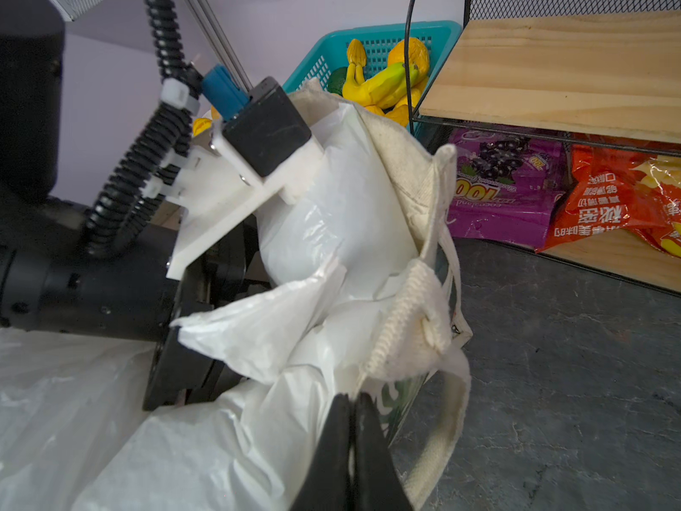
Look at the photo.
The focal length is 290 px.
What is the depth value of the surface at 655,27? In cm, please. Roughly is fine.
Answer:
23 cm
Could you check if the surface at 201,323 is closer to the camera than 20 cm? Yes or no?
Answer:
yes
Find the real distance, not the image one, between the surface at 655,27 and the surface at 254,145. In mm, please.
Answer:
354 mm
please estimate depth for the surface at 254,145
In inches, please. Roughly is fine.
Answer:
5 in
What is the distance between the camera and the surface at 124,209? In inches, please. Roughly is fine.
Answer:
4 in
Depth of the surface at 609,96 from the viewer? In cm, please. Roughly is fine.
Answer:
21 cm
